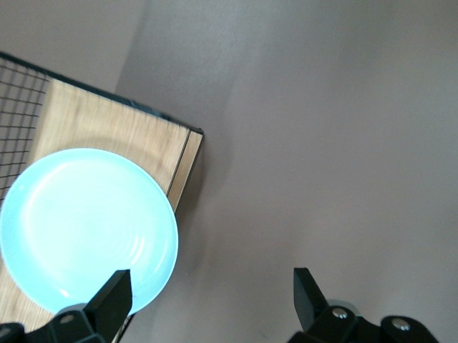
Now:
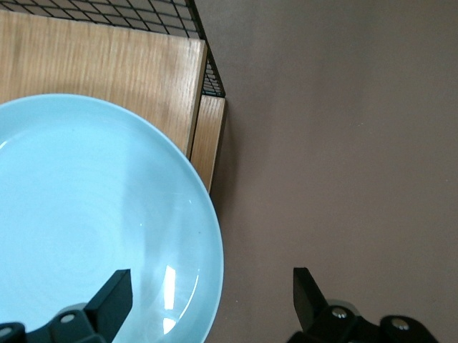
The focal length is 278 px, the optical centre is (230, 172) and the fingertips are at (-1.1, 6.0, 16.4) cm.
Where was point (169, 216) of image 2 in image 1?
[151, 225]
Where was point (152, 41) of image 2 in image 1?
[158, 123]
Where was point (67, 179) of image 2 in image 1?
[96, 193]
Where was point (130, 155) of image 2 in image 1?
[135, 187]
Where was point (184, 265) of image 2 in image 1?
[155, 250]
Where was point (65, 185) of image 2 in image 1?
[95, 196]
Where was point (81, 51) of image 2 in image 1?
[115, 120]
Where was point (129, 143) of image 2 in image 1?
[135, 182]
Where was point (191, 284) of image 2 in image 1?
[158, 261]
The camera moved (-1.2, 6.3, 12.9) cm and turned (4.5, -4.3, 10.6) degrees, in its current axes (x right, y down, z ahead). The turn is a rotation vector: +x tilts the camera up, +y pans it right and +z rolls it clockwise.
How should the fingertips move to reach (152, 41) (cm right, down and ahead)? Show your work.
Same point in image 1: (158, 123)
Lens distortion: small
Corrected for the turn = (158, 123) rotated by (-4.5, 4.3, -10.6) degrees = (175, 158)
Parallax in y = 158 - 41 = 117 px
Pixels from centre = 158 - 172 = -14 px
Depth = (focal length * move down - pixels from centre * move ahead) / parallax = (278 * 6.3 - (-14) * 12.9) / 117 = (1751.4 - (-180.6)) / 117 = 1932 / 117 = 16.5 cm
Right of the camera = (x - centre x) * depth / focal length = (152 - 230) * 16.5 / 278 = -4.6 cm
Down from the camera = (y - centre y) * depth / focal length = (41 - 172) * 16.5 / 278 = -7.8 cm
Offset = (right, down, depth) - fingertips = (-4.6, -7.8, 16.5) - (-1.1, 6.0, 16.4) = (-3.5, -13.8, 0.1) cm
Is that point where the fingertips would close? no
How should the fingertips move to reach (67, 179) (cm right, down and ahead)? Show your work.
Same point in image 1: (96, 193)
Lens distortion: small
Corrected for the turn = (96, 193) rotated by (-4.5, 4.3, -10.6) degrees = (127, 236)
Parallax in x = 127 - 67 = 60 px
Pixels from centre = 127 - 230 = -103 px
Depth = (focal length * move right - pixels from centre * move ahead) / parallax = (278 * (-1.2) - (-103) * 12.9) / 60 = (-333.6 - (-1328.7)) / 60 = 995.1 / 60 = 16.6 cm
Right of the camera: about -9.9 cm
Down from the camera: about 0.4 cm
Offset = (right, down, depth) - fingertips = (-9.9, 0.4, 16.6) - (-1.1, 6.0, 16.4) = (-8.8, -5.6, 0.2) cm
Is that point where the fingertips would close? no
